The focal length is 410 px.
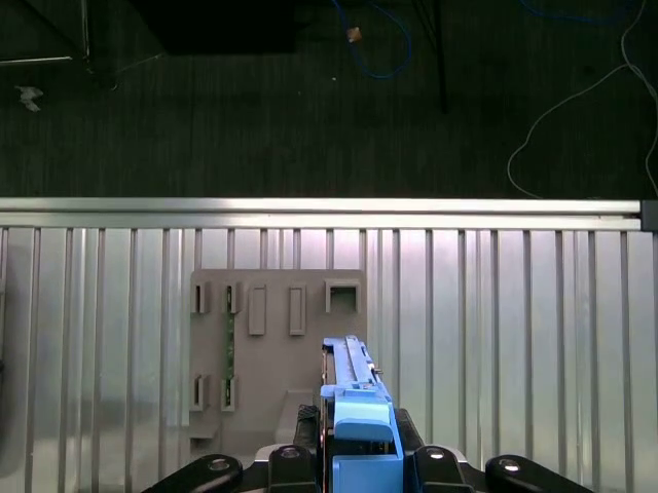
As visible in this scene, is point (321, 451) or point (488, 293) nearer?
point (321, 451)

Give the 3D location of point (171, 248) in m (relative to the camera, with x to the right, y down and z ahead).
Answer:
(-0.191, -0.004, 0.490)

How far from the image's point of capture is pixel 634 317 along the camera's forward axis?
489mm

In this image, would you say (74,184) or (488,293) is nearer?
(488,293)

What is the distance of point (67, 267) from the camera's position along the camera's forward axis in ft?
1.607

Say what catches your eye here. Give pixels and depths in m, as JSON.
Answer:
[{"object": "disk", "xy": [352, 394], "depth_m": 0.135}, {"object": "dark floor", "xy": [207, 123], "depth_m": 1.334}, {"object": "grey fixture plate", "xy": [272, 350], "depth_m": 0.475}]

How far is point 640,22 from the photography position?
1.362m

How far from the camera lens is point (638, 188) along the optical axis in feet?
4.388

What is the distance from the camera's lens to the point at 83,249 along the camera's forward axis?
1.606 feet

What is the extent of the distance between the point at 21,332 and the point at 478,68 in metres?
1.412

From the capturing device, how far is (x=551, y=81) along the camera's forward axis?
1346 mm

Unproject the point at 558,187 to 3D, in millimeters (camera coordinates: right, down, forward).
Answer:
(759, -213, 1334)

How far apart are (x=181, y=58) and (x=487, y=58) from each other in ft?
3.348

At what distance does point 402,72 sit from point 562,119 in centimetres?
55.7

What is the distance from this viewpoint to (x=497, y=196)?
133.1 centimetres

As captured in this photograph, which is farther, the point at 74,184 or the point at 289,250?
the point at 74,184

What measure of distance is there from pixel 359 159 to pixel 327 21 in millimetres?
480

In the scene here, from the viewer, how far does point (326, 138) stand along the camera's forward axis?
1.332 m
